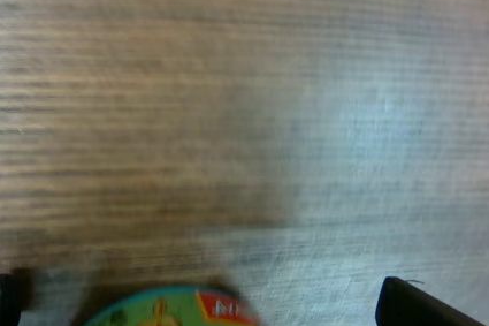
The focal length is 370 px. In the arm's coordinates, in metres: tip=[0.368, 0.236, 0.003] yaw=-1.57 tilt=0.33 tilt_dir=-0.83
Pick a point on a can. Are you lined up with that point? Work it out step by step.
Can: at (169, 325)
Going straight down, the gripper lands at: (197, 293)
Error right in the picture ≈ -0.008 m
Error up in the picture ≈ -0.004 m
Picture right, in the arm's axes = (cos(yaw), sin(yaw)) = (cos(-1.57), sin(-1.57)) = (0.001, -1.000)
Picture up, in the arm's axes = (-sin(yaw), cos(yaw)) = (1.000, 0.001)
Move = error right × picture right + error up × picture up = -0.008 × (0.001, -1.000) + (-0.004) × (1.000, 0.001) = (-0.004, 0.008) m
Target = tip + move = (0.368, 0.236) + (-0.004, 0.008) = (0.364, 0.244) m
Distance to move = √((-0.004)² + 0.008²) = 0.009 m
Lined up (within 0.02 m)? 0.009 < 0.02, so yes
